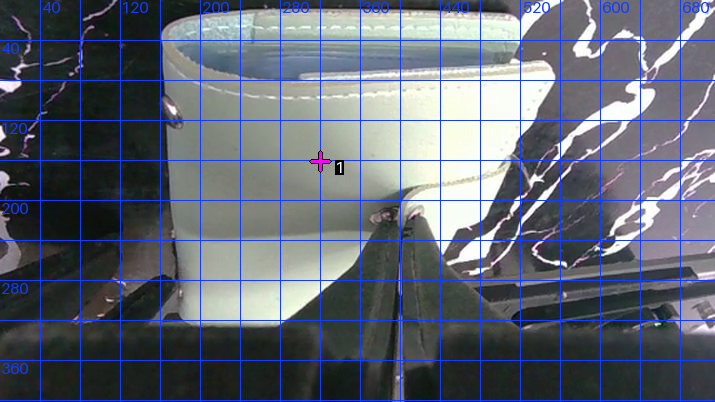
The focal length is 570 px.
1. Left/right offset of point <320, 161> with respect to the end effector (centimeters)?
Left 1.6 cm
